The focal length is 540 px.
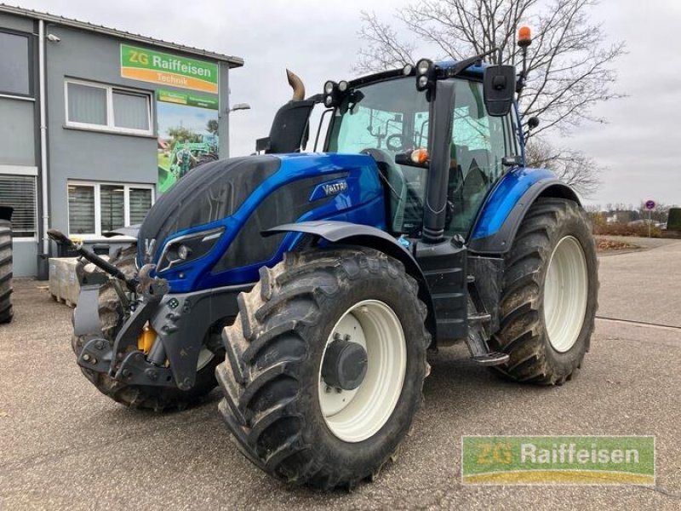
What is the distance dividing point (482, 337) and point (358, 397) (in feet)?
3.88

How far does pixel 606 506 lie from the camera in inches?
96.7

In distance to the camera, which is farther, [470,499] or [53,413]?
[53,413]

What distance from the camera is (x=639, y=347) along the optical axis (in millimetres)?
5465

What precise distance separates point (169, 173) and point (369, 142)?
34.5 ft

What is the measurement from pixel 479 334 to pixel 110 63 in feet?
38.3

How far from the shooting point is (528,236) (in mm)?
3873

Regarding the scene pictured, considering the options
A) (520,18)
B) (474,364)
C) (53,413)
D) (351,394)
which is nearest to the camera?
(351,394)

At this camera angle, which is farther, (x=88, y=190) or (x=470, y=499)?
(x=88, y=190)

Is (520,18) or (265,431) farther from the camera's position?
(520,18)

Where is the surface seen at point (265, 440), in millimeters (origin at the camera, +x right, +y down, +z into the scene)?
(-311, 764, 2244)

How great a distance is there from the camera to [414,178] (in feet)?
12.0

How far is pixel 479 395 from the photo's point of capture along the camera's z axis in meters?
3.88

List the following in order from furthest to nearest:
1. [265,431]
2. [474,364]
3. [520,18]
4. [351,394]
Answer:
1. [520,18]
2. [474,364]
3. [351,394]
4. [265,431]

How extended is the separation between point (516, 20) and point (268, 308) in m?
17.9

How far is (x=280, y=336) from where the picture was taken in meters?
2.26

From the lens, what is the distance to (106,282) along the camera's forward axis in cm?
320

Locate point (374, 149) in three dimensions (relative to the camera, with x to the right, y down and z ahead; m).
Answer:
(0.23, -0.72, 3.71)

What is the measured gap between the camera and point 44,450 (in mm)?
3053

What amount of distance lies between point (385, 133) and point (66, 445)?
2817 millimetres

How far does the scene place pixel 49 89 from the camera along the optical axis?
11.5 meters

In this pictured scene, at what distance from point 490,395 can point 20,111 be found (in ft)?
37.1

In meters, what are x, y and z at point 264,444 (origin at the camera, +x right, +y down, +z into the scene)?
(-0.31, 0.78, 2.25)
